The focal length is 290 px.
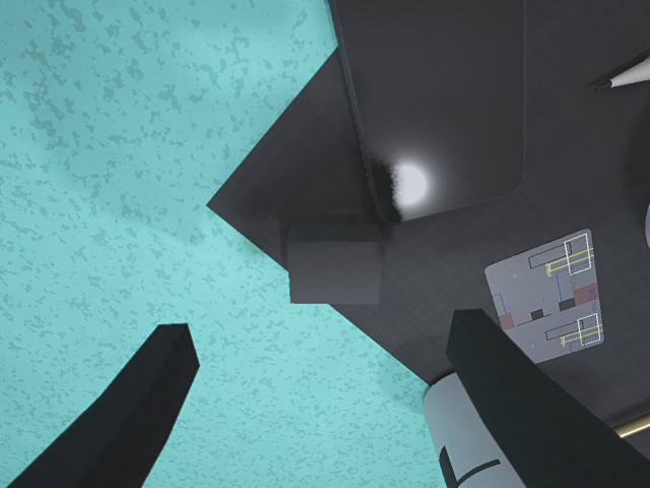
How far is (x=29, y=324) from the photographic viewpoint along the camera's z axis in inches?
7.05

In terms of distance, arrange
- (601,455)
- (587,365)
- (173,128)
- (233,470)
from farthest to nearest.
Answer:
(233,470), (587,365), (173,128), (601,455)

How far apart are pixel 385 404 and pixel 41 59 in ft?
0.864

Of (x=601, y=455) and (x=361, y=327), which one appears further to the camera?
(x=361, y=327)

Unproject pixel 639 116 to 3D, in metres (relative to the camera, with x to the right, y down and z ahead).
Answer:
(0.136, -0.055, 0.126)

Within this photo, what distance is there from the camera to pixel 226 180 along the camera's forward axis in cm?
13.9

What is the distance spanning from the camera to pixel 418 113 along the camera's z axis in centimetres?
11.9

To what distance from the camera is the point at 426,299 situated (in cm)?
16.8

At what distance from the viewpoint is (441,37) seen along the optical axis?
108 millimetres

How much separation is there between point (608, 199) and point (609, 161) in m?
0.020

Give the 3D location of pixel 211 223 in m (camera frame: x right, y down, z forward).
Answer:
(-0.058, -0.011, 0.149)

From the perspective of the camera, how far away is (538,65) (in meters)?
0.118

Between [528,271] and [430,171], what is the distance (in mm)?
86

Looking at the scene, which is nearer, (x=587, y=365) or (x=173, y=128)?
(x=173, y=128)

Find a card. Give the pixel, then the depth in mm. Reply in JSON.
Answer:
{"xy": [548, 297], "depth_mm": 166}

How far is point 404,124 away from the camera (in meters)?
0.120

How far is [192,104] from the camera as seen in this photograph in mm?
126
